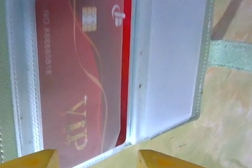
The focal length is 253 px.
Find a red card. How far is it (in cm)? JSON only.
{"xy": [81, 74], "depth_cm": 12.2}
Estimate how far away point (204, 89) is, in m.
0.21
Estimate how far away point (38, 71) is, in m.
0.11
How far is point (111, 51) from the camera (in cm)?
13.0
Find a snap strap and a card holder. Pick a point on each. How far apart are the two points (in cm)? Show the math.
Snap strap: pixel (245, 56), depth ~ 19.6 cm
Card holder: pixel (172, 55), depth ~ 16.1 cm
Offset in the image plane ~ 6.8 cm
Depth offset = 19.6 - 16.1 = 3.5 cm
Distance = sqrt(offset in the image plane**2 + depth offset**2) = sqrt(6.8**2 + 3.5**2) = 7.6 cm
